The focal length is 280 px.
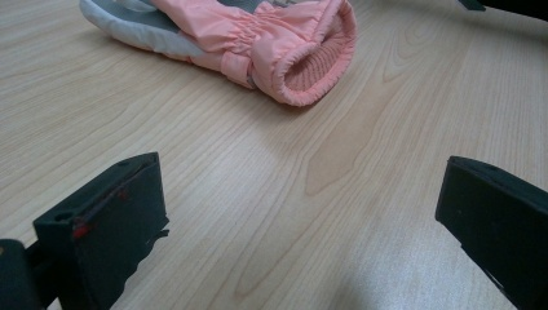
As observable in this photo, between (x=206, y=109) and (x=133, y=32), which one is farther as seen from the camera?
(x=133, y=32)

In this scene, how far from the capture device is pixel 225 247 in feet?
0.411

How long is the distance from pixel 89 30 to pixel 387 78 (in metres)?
0.262

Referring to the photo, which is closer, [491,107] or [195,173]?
[195,173]

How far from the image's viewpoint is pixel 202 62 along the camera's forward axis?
20.6cm

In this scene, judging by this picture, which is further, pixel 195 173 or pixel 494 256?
pixel 195 173

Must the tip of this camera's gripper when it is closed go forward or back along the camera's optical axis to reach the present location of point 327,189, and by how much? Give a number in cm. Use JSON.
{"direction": "forward", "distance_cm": 3.5}

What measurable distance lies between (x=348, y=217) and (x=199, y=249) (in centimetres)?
7.2

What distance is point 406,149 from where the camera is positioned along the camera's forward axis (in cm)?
17.2

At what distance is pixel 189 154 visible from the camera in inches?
6.30

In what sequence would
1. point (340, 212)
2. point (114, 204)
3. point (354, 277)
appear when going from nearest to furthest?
point (114, 204), point (354, 277), point (340, 212)

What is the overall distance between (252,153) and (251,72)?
5.7 centimetres

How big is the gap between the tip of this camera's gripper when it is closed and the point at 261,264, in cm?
4.3

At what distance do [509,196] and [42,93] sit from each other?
0.251m

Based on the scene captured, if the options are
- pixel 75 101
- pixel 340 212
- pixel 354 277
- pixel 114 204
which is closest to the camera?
pixel 114 204

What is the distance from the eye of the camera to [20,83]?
7.65 inches

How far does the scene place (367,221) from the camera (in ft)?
0.451

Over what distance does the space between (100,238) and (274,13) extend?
0.174 m

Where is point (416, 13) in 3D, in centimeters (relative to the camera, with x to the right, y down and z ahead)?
(16.2, -16.1, 31.6)

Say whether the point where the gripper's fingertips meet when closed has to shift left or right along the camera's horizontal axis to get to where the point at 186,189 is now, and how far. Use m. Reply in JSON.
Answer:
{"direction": "left", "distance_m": 0.054}

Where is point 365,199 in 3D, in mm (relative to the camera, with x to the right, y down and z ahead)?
(47, 23, 146)

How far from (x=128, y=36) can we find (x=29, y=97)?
82 mm

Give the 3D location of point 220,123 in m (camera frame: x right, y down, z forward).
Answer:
(-0.034, -0.020, 0.178)

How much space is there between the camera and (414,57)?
0.249 metres

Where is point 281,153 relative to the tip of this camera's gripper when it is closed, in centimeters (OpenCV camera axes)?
(-0.5, -0.9, 5.1)

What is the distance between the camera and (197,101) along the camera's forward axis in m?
0.192

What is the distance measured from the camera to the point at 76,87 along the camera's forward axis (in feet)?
0.641
